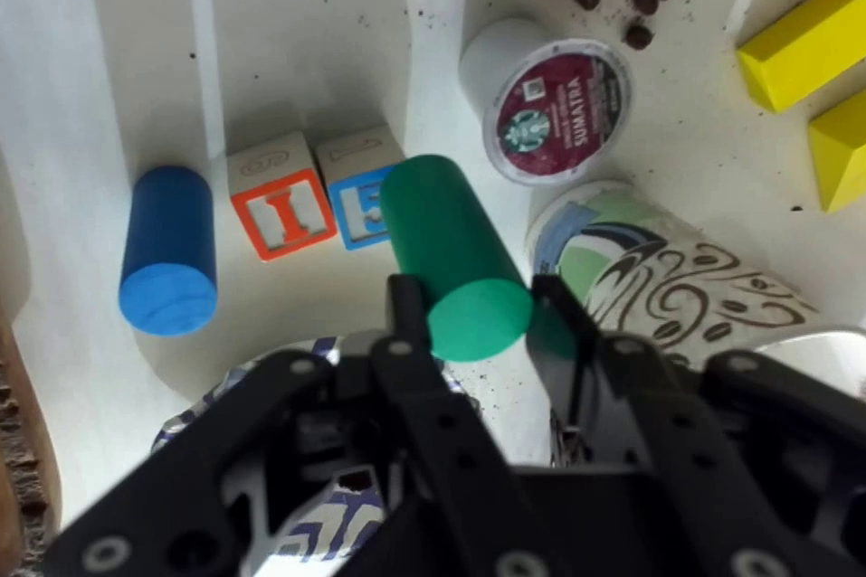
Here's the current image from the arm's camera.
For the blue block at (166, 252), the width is 2.7cm.
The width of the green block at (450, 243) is 2.5cm.
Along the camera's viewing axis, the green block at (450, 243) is 16.6cm out.
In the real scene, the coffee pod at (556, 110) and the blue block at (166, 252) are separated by 12.6cm, point to point.
